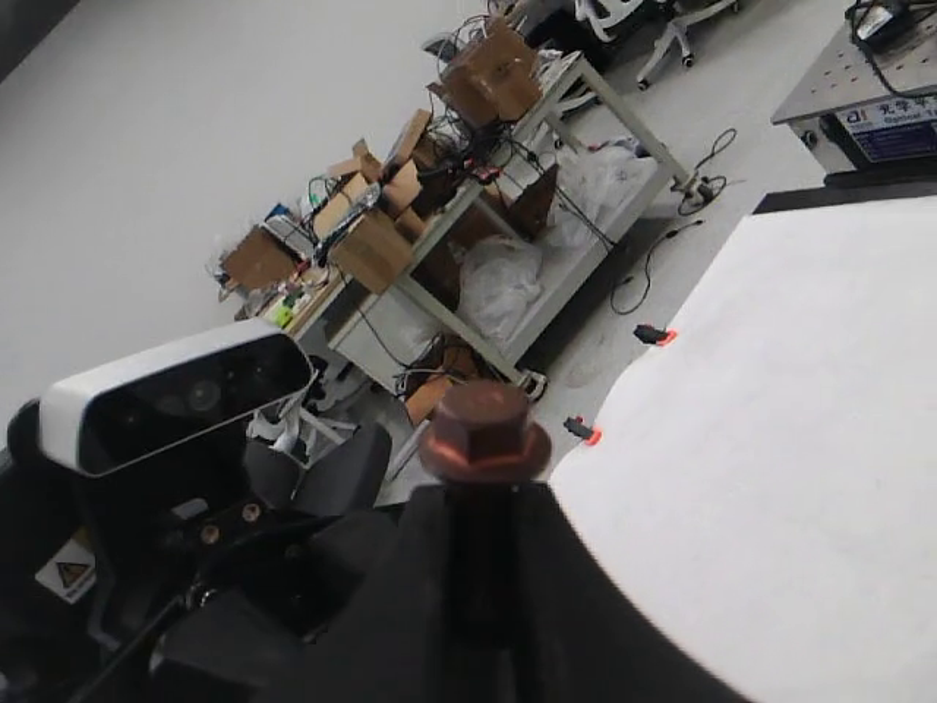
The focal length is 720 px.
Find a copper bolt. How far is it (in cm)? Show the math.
Location: (483, 438)
Edges: (486, 381), (486, 482)
Span in pixels = 482 - 381 = 101 px
Actual span ~ 1.6 cm
Depth = focal length * actual span / span in pixels = 720 * 1.6 / 101 = 11.4 cm
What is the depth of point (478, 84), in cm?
253.4
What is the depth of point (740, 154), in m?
2.636
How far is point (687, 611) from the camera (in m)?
0.488
